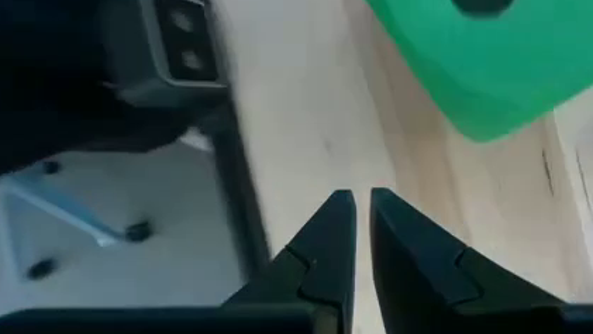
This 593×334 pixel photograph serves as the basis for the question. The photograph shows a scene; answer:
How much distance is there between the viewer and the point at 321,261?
0.233ft

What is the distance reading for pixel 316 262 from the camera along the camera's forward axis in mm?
70

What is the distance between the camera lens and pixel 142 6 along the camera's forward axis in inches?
7.23

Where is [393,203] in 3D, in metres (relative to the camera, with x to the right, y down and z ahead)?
(0.021, 0.008, 0.096)

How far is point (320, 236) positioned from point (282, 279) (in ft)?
0.053

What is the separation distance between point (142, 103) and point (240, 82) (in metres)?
0.051

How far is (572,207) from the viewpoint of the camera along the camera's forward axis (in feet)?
0.600

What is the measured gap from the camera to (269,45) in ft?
0.726

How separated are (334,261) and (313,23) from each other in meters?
0.163

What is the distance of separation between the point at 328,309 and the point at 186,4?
0.180 m

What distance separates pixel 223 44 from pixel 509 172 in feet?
0.480

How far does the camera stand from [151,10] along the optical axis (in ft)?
0.611

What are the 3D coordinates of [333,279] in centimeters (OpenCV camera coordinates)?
(0.5, 1.6, 6.6)

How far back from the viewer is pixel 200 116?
22.9cm

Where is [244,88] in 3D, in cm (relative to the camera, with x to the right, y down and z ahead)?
(-2.6, -3.9, 22.9)

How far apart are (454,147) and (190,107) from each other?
0.120 meters

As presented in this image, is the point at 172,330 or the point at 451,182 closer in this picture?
the point at 172,330

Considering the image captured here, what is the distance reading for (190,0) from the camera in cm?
20.8

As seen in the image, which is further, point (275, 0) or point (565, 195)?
point (275, 0)

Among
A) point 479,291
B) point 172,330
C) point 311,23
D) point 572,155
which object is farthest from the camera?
point 311,23

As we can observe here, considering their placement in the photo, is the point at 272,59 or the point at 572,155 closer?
the point at 572,155

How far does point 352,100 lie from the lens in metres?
0.210

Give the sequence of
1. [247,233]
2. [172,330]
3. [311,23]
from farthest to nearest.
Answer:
[247,233]
[311,23]
[172,330]
